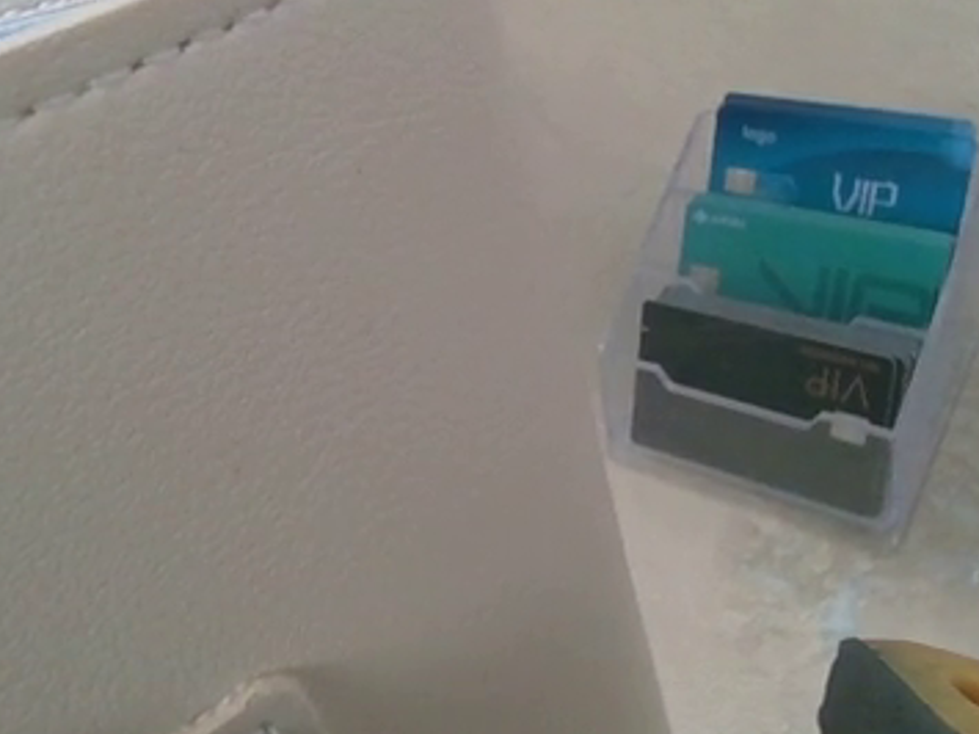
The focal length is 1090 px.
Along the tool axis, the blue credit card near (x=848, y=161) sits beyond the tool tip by 27.8 cm.
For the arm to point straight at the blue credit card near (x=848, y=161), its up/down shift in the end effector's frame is 4.9 cm down.
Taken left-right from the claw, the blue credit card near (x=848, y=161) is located 13.4 cm right.
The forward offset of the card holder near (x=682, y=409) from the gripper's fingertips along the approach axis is 24.5 cm.
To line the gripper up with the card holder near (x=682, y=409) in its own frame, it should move 8.0 cm right and 12.7 cm down.
